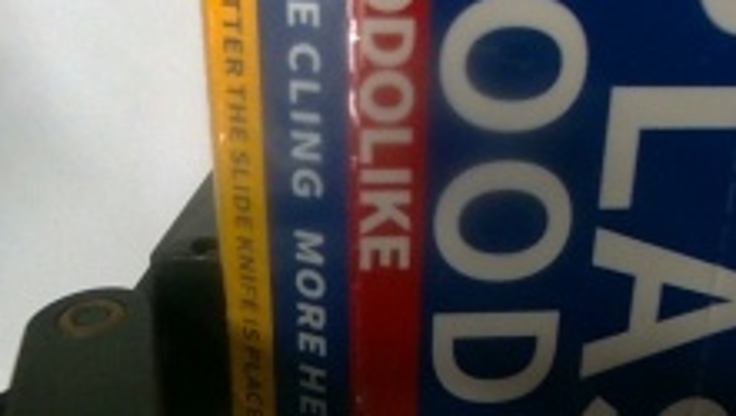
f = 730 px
Q1. Quick one: depth of the box located at (571, 158) (millimetres)?
A1. 59 mm.

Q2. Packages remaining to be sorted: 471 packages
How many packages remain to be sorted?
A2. 471 packages

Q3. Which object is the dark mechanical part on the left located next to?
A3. The dark mechanical part is next to a printed box.

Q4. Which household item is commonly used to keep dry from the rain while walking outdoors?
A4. An umbrella

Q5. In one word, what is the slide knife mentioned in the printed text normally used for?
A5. Cutting

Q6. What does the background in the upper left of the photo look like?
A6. A plain, pale surface

